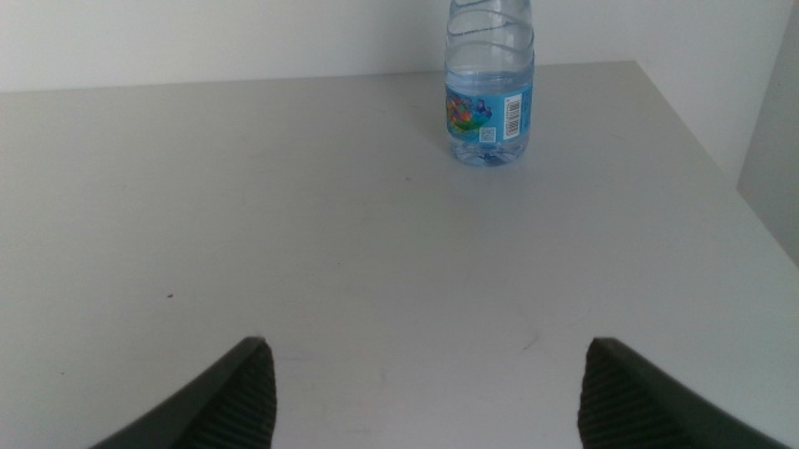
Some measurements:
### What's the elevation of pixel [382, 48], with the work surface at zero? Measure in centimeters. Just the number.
2.6

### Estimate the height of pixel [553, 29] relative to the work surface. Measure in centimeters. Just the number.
4.0

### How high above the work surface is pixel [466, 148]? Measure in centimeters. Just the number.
1.6

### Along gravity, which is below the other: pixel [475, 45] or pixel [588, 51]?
pixel [588, 51]

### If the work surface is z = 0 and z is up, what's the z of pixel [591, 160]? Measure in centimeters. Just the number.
0.0

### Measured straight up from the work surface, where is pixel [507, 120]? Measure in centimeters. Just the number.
4.1

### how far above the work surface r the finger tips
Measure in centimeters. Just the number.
14.6

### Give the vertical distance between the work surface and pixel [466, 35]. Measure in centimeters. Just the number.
9.9

